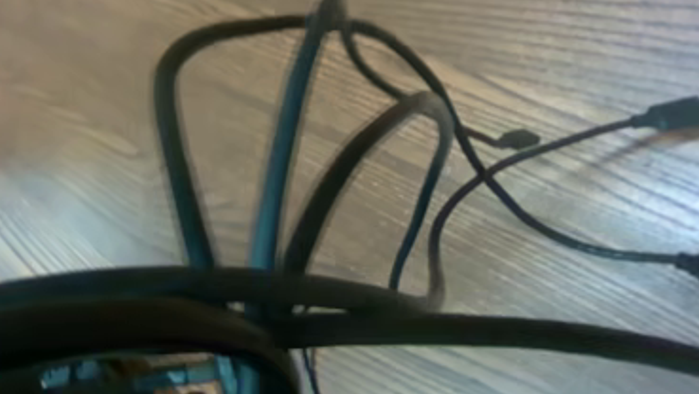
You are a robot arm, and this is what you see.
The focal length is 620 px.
Please report the distance between the lens and the point at <152, 184>.
Approx. 58.6 cm
Are the camera and the point at <156, 376> less than 30 cm apart? Write 1 for yes and 0 for no.
0
Tell me the distance from the camera to the point at <565, 86>.
Approx. 39.4 cm
